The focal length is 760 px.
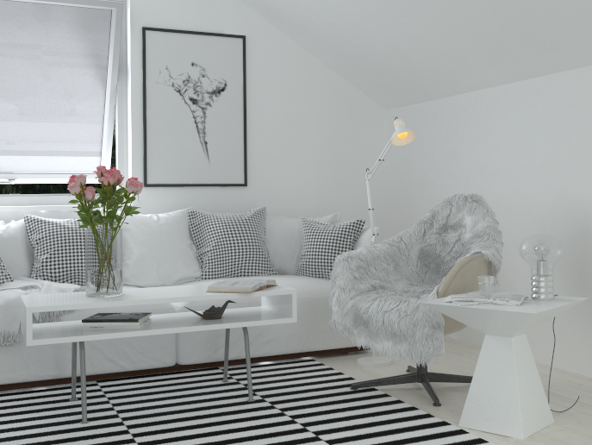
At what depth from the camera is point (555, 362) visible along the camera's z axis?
4177mm

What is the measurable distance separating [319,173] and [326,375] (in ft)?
6.41

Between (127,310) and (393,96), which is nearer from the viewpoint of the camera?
(127,310)

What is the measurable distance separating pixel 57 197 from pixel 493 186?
9.25 feet

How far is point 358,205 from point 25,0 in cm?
267

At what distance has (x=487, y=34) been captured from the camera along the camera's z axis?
4.09m

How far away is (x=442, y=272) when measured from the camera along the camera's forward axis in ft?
13.0

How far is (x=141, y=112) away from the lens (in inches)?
204

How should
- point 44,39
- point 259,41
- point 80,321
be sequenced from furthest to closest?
point 259,41, point 44,39, point 80,321

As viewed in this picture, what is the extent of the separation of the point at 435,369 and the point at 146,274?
69.9 inches

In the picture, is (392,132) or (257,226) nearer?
(257,226)

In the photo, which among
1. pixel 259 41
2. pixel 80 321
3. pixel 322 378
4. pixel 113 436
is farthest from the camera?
pixel 259 41

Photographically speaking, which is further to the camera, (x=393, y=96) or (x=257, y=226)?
(x=393, y=96)

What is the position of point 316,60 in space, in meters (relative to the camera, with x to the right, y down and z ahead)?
(0.15, -1.20, 5.64)

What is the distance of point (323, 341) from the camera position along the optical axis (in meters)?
4.53

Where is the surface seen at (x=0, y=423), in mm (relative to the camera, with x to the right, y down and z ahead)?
(-1259, 858, 3401)

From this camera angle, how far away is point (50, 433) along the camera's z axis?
3.24 metres

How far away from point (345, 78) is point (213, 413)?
10.1 feet

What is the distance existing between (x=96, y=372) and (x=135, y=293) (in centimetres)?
66

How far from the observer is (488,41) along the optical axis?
4.16 metres

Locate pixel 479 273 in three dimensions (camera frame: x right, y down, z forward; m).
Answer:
(0.87, 0.24, 3.58)

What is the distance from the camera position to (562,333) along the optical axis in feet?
13.5

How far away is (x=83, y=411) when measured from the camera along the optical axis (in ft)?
11.1
